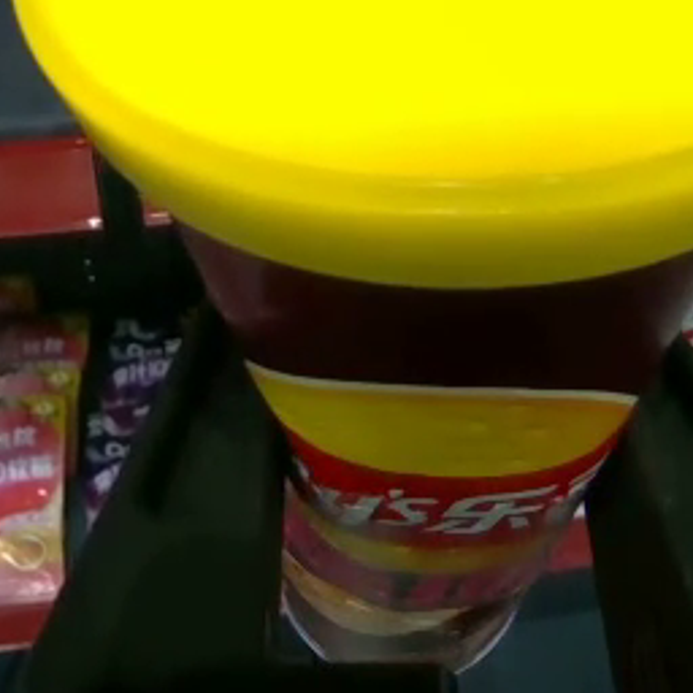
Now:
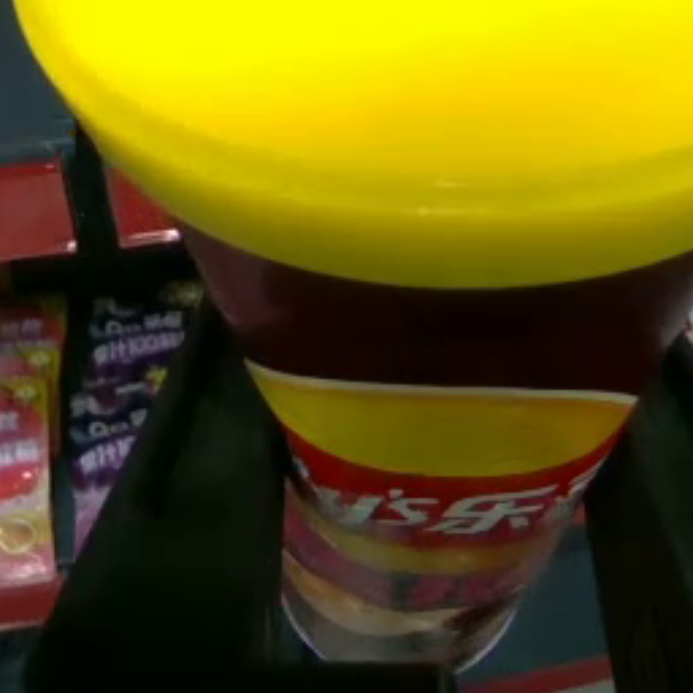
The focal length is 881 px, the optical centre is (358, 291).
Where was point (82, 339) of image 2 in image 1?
[103, 361]
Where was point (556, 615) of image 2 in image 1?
[577, 674]
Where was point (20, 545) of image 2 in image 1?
[30, 562]
